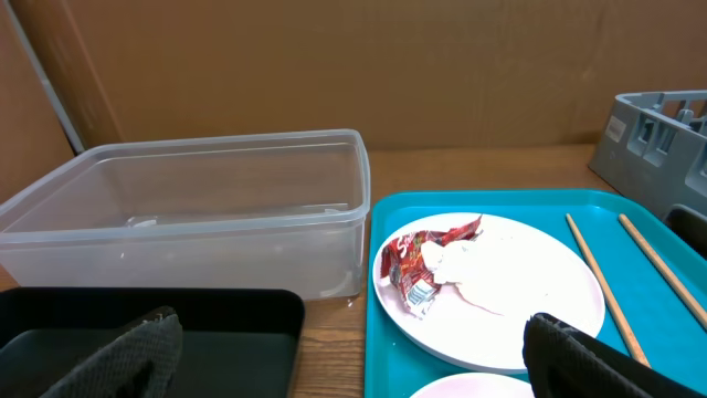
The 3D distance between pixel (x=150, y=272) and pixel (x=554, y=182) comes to 49.0 cm.
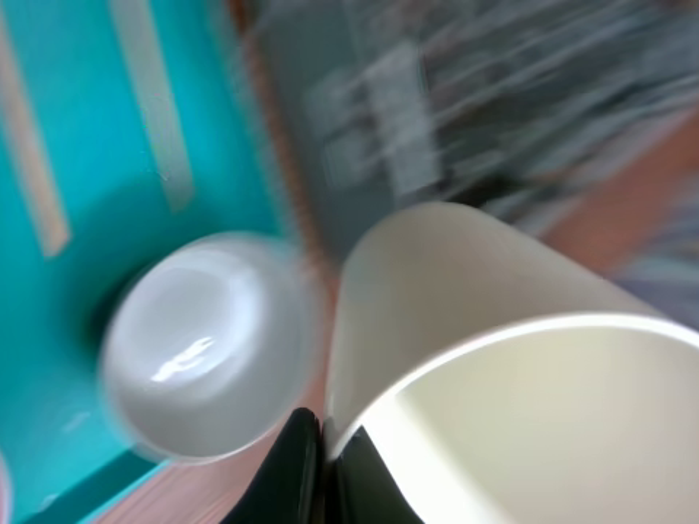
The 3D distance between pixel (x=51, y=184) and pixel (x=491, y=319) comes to 21.9 cm.
